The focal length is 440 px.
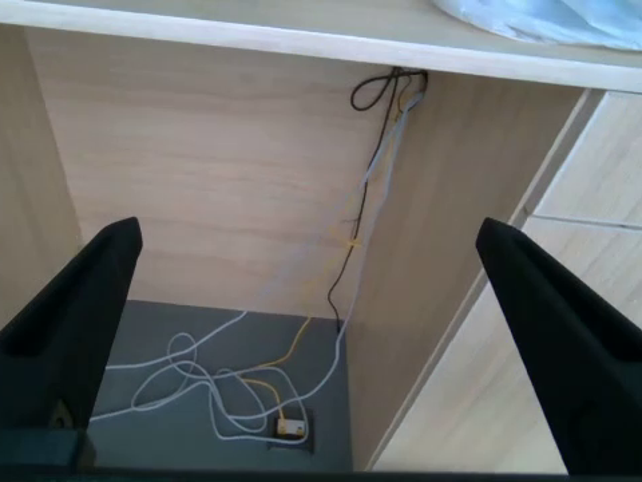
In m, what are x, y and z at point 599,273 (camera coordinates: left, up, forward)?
(-0.330, -0.040, 0.562)

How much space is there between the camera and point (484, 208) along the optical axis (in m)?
0.592

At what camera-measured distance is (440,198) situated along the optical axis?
73.6 centimetres

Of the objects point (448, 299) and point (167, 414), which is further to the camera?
point (167, 414)

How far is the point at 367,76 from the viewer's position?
3.017 feet

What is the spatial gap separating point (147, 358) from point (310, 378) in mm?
467

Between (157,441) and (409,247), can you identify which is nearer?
(409,247)

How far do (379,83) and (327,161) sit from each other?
204 millimetres

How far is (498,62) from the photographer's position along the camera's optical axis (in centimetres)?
38.3

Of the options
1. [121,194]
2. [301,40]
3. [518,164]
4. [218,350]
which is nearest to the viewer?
[301,40]

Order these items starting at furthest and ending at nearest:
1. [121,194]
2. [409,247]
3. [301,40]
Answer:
[121,194], [409,247], [301,40]

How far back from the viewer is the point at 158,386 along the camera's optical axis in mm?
1174

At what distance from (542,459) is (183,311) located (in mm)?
978

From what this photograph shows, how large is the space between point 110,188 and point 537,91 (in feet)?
3.062

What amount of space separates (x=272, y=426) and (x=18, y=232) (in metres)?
0.763

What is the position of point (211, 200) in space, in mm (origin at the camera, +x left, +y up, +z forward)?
(276, 101, 1097)

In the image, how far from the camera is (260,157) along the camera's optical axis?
102.5 cm

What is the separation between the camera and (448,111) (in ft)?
2.445

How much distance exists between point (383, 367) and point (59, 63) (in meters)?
0.916

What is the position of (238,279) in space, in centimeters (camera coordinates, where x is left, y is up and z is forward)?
(24.4, -11.3, 128.5)

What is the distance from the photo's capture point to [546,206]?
0.495 metres

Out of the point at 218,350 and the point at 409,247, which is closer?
the point at 409,247

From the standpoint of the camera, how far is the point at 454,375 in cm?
71.2
